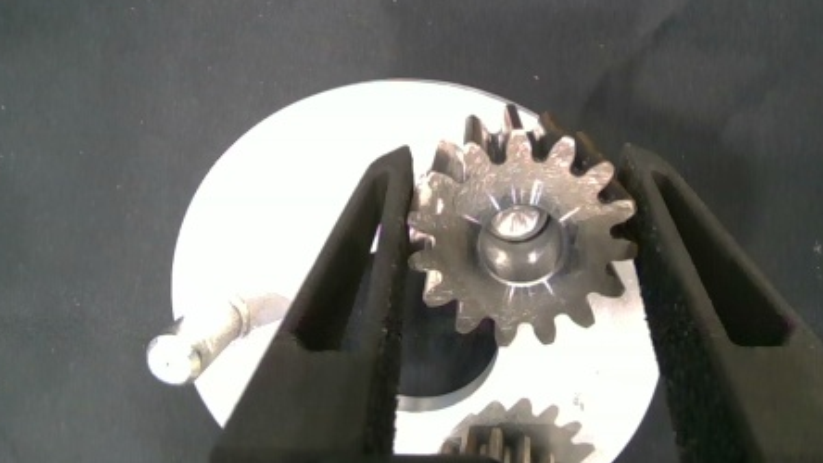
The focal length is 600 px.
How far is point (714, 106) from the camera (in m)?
0.15
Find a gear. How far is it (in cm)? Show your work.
Pixel: (521, 202)
Edges: (419, 181), (622, 288)
Size in the image = √((622 − 419)² + (288 − 181)²) = 229 px
Physical size ≈ 4.2 cm
Distance from the camera = focal length × physical size ÷ size in the image = 600 × 4.2 ÷ 229 = 11.0 cm
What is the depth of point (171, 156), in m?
0.17
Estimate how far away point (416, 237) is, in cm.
11.4
